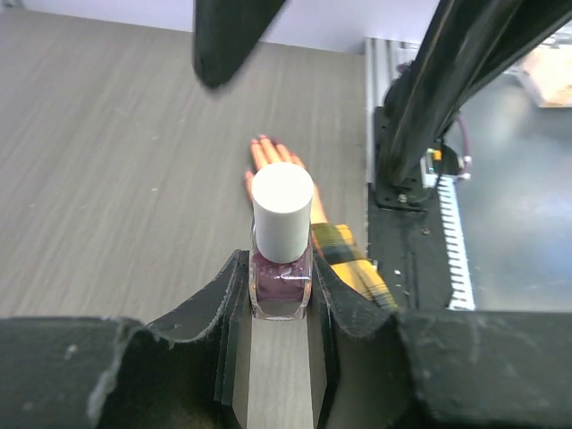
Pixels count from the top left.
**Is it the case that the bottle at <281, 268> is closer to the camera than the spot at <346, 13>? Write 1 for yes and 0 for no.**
1

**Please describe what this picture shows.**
A gripper with dark jaws holds a small bottle with a white cap above a grey surface, with a person's hand and a yellow and dark patterned sleeve behind it and blurred dark robotic parts nearby.

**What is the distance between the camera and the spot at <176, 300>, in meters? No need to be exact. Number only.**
0.39

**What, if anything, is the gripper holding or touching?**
The gripper is holding a small bottle with a white cap.

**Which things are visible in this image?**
In view are dark gripper jaws, a small white-capped bottle, a human hand with a patterned sleeve, dark mechanical parts, a metal rail and a grey surface.

